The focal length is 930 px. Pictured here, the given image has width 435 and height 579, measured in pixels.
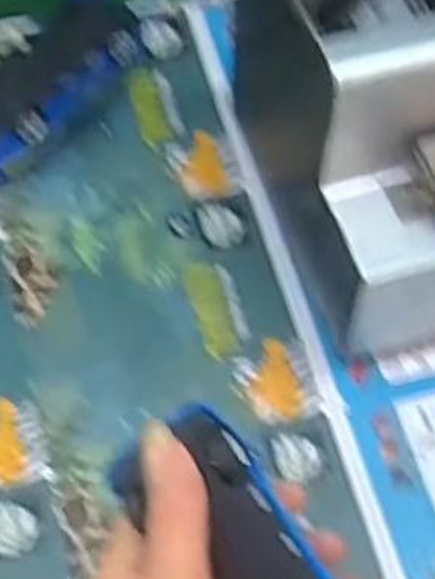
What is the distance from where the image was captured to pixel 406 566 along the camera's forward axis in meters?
0.422

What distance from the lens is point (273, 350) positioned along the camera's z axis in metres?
0.483

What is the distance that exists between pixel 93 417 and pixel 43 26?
9.20 inches

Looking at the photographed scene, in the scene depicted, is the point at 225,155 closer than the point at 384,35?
No

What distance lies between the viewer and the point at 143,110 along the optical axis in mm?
572

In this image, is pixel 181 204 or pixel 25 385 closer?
pixel 25 385

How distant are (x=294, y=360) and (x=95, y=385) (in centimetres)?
10.4

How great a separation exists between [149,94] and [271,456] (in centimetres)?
24.8

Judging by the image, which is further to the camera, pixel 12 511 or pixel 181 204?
pixel 181 204

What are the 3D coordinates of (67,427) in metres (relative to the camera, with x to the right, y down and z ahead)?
(-0.075, 0.069, 0.460)

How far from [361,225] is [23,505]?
206mm

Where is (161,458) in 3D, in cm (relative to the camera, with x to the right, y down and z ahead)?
(-2.0, 6.1, 33.1)

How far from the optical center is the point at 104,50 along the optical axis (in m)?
0.543

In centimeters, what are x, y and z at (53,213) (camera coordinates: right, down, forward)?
(-9.2, -4.2, 52.9)

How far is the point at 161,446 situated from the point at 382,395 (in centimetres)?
17.4

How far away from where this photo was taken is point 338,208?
1.416 feet

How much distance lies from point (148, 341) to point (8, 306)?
77 mm

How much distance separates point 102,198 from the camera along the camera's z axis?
53.5cm

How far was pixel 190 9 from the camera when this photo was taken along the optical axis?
615 millimetres

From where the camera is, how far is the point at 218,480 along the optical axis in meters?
0.344

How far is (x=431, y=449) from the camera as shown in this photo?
0.454 m
